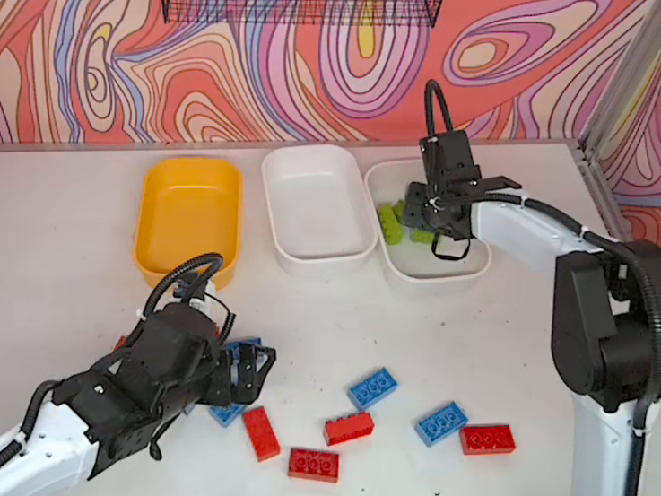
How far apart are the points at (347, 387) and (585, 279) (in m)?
0.426
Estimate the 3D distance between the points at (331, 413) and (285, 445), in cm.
8.1
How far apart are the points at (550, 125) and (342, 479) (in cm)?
81.2
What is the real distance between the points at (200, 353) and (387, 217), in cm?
54.1
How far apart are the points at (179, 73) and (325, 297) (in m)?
0.470
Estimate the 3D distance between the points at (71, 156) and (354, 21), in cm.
58.3
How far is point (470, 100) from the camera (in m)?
1.213
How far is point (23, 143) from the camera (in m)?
1.291
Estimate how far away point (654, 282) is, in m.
0.582
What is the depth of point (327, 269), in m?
1.069
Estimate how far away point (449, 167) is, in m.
0.839
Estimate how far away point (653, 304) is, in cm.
57.9
